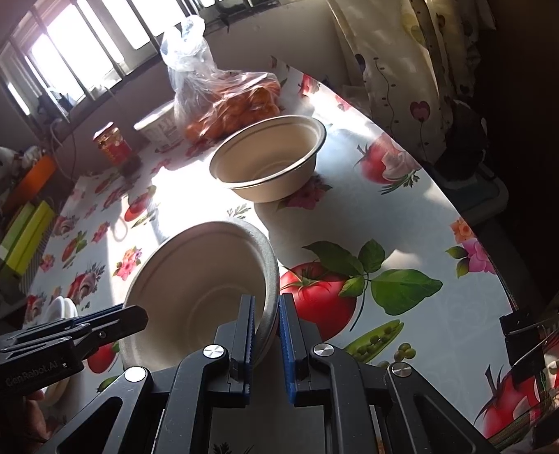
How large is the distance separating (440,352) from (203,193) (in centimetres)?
32.2

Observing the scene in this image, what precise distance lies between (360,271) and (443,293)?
0.066 m

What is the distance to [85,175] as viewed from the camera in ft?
2.114

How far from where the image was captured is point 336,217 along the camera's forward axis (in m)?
0.224

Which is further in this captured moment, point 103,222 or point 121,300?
point 103,222

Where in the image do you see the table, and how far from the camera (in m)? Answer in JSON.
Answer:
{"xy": [359, 213], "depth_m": 0.218}

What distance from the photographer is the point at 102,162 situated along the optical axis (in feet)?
2.287

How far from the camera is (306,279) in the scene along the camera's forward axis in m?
0.195

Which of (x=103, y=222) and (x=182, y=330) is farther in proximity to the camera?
(x=103, y=222)

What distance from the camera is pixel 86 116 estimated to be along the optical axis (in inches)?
23.32

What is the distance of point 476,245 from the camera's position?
0.150m

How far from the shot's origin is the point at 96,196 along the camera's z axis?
568 millimetres

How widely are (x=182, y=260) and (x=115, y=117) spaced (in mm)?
720

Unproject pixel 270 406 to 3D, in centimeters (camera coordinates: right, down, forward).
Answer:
(-0.4, 11.8, 13.7)

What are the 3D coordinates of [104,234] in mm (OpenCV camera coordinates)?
(-321, 12, 385)

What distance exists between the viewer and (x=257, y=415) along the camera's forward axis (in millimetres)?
134

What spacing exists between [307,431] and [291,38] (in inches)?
30.92

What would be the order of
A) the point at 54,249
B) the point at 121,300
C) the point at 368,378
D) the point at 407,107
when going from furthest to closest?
the point at 54,249 → the point at 407,107 → the point at 121,300 → the point at 368,378
